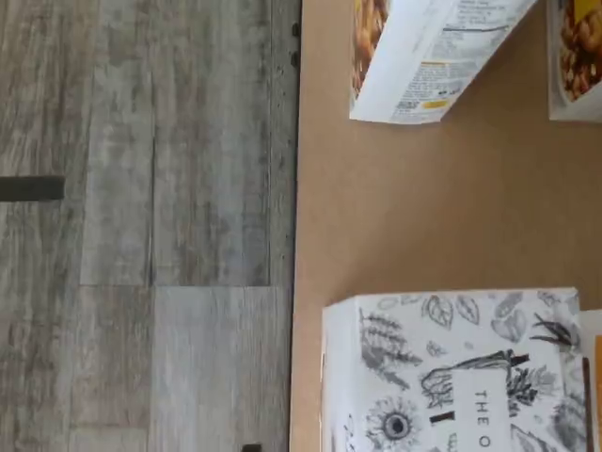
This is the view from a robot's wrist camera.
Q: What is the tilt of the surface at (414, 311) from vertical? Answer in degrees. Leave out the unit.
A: 83
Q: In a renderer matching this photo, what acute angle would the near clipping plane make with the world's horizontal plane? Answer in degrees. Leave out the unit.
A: 10
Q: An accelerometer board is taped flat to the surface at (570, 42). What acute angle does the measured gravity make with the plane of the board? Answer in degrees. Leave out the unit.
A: 1
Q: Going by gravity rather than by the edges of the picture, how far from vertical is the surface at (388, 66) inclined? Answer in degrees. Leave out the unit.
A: 0
